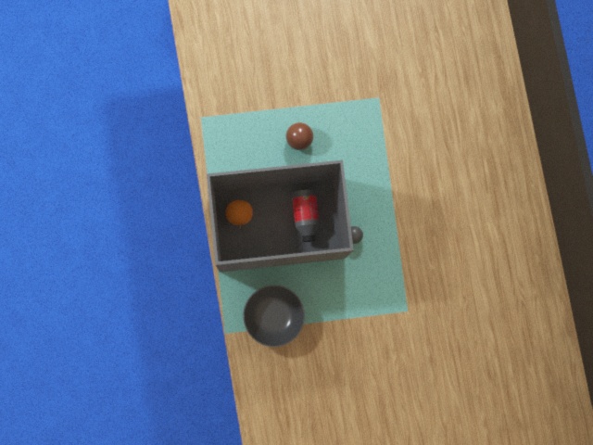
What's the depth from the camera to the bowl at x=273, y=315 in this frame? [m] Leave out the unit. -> 2.30
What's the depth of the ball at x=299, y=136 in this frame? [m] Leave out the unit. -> 2.29
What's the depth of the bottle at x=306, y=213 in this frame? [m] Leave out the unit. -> 2.28
